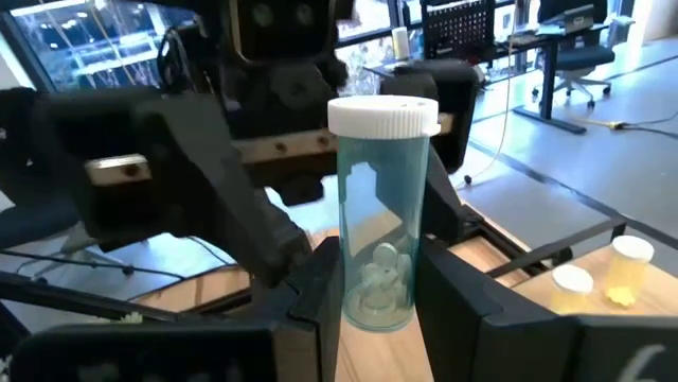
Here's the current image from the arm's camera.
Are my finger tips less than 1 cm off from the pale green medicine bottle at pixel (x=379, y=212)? Nope
